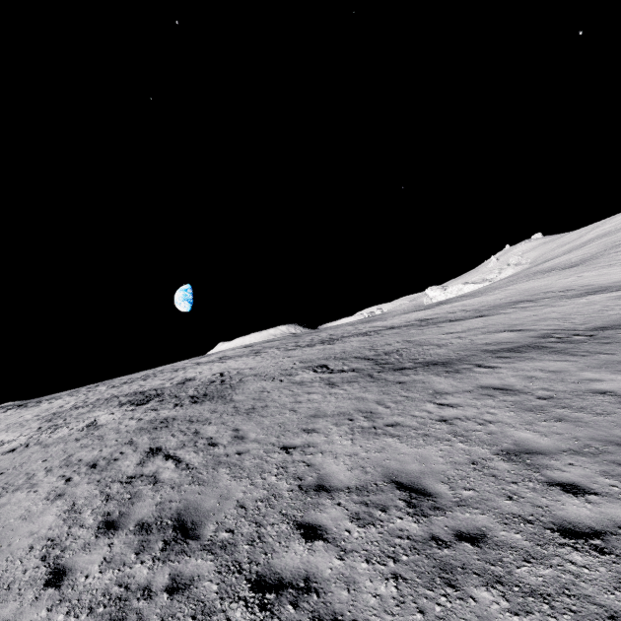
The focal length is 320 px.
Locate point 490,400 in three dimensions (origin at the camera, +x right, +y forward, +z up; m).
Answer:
(5.10, 8.94, -2.58)

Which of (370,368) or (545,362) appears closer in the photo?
(545,362)

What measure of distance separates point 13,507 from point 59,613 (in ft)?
18.3

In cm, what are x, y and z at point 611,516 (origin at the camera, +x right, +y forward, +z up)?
(410, 428, -281)

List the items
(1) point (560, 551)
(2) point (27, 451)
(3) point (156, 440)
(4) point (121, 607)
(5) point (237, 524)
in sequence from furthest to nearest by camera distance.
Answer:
(2) point (27, 451) > (3) point (156, 440) > (5) point (237, 524) > (4) point (121, 607) > (1) point (560, 551)

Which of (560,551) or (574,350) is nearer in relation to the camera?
(560,551)

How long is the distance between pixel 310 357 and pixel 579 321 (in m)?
16.1

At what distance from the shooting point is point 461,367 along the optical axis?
506 inches

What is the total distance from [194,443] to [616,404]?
11344mm

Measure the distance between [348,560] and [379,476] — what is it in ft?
6.75

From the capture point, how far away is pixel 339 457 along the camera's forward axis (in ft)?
23.7

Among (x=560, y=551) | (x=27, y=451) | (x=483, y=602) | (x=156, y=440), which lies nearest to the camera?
(x=483, y=602)

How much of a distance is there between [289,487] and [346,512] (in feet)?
4.94

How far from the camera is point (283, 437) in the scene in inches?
356

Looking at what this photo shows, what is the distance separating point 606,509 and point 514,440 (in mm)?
2248

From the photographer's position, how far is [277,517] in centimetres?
549

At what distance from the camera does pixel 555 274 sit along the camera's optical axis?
4004 centimetres

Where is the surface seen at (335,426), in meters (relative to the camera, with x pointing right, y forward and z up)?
(0.72, 9.12, -3.38)

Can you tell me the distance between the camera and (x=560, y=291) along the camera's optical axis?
28428 mm

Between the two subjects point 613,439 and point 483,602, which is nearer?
point 483,602

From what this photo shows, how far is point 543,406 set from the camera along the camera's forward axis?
7.97m

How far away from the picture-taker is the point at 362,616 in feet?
11.5

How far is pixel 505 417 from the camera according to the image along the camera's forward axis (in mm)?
7757
